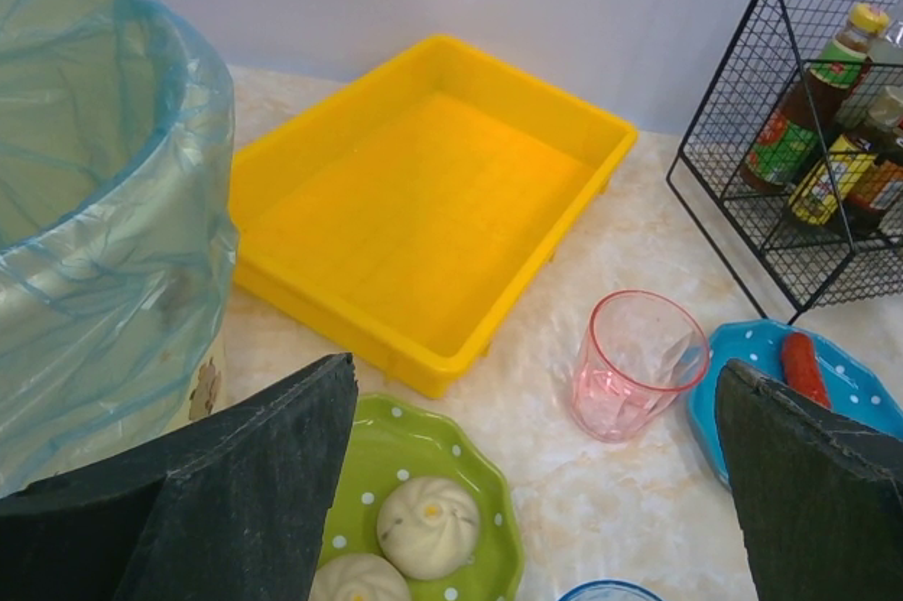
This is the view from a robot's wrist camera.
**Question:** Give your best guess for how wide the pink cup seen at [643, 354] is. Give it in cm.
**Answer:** 10.4 centimetres

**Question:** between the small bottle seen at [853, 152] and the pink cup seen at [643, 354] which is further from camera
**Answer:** The small bottle

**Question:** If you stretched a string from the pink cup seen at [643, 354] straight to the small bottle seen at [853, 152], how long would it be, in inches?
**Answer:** 11.4 inches

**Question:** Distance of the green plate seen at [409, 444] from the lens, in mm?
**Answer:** 410 millimetres

